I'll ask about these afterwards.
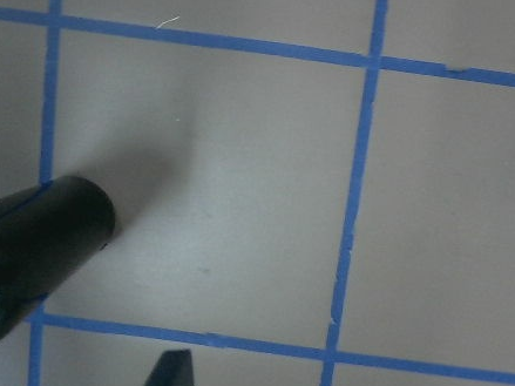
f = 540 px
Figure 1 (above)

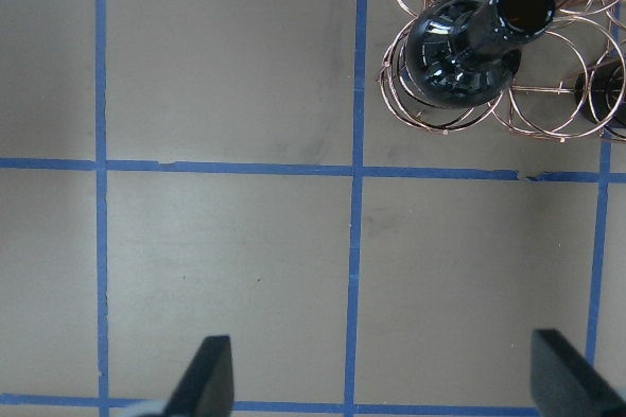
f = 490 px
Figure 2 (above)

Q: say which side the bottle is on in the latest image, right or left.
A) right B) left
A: A)
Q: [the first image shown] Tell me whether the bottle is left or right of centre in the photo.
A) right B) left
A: B)
